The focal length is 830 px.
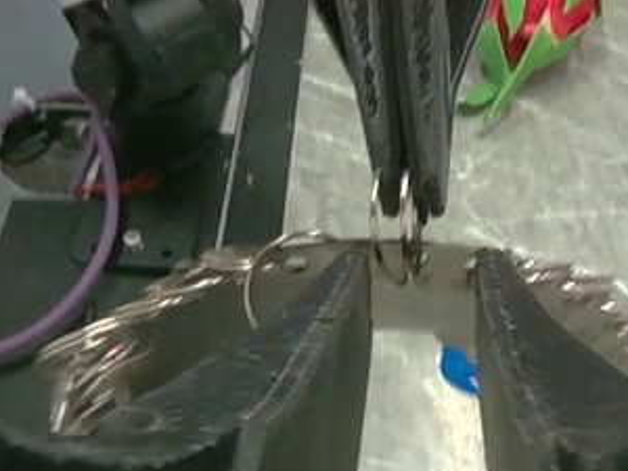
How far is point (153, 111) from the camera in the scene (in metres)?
0.503

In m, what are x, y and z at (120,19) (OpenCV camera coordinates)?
(-0.099, -0.112, 0.437)

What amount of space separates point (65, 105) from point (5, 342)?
0.184m

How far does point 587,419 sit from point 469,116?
549 mm

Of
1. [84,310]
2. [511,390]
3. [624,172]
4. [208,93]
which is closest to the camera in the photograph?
[511,390]

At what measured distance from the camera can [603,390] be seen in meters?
0.081

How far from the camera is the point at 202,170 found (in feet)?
1.842

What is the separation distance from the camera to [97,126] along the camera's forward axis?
55.7cm

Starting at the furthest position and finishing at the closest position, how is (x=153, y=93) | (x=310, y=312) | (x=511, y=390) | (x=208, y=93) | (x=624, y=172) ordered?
(x=624, y=172), (x=208, y=93), (x=153, y=93), (x=310, y=312), (x=511, y=390)

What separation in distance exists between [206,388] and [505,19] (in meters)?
0.543

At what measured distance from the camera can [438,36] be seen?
13.6 cm

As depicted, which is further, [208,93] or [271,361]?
[208,93]

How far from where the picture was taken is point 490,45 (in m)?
0.599

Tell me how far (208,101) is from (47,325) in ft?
0.543

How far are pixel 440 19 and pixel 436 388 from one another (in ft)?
1.205

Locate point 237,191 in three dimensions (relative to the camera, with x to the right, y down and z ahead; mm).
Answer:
(-49, -30, 564)

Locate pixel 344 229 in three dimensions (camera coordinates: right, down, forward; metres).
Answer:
(0.021, -0.005, 0.544)

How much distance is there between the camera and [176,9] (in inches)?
17.84

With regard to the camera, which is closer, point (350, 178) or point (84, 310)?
point (84, 310)

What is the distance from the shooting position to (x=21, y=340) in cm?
48.1

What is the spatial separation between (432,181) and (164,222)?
0.406 meters

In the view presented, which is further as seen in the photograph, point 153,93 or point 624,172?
point 624,172

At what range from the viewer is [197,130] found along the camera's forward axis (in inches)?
21.35
